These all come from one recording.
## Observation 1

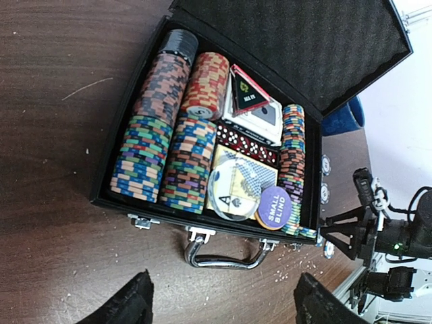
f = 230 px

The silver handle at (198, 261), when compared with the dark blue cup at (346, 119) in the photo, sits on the left.
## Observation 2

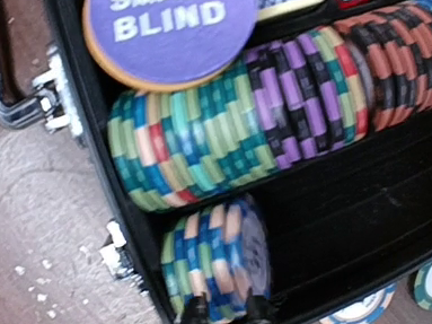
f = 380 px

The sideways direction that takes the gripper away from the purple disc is right.
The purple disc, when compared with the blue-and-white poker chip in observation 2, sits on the left.
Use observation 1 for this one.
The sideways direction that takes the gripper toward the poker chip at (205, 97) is left.
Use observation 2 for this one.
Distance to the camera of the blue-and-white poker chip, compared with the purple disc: farther.
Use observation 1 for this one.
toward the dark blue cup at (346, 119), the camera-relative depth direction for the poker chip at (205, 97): farther
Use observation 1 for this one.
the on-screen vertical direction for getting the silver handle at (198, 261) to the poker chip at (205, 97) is up
